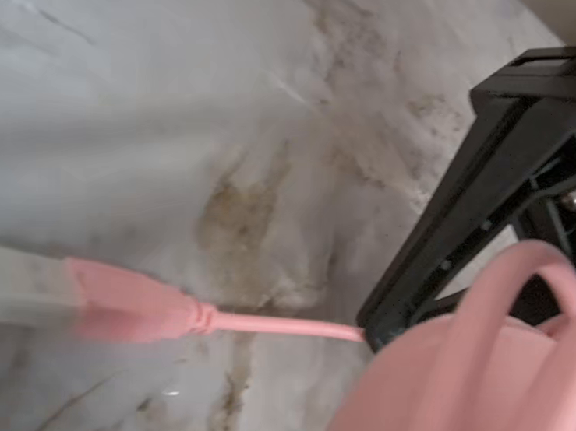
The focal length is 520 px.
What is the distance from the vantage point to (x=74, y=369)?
11.1 centimetres

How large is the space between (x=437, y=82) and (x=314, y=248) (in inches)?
6.06

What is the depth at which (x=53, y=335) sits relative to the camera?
4.40 inches

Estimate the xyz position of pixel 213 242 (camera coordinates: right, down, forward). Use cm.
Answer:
(-2.0, 0.8, 14.8)

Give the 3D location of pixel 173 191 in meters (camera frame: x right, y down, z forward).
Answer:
(-0.029, -0.004, 0.145)

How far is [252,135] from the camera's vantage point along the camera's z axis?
174 mm

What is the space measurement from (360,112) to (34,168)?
13.4 cm

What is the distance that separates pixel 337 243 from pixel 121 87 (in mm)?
79

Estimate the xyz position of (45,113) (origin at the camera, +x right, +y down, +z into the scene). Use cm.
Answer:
(-5.4, -2.0, 13.1)

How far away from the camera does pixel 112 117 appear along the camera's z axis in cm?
14.2

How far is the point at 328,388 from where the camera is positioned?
15.5cm

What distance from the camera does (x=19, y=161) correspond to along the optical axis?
123 mm

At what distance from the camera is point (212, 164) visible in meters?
0.159

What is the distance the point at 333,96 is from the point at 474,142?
2.77 inches

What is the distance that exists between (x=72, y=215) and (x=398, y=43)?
0.642ft

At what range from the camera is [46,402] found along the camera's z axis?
0.106 metres

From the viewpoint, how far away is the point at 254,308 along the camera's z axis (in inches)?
5.84

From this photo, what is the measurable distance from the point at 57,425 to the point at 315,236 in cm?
9.5
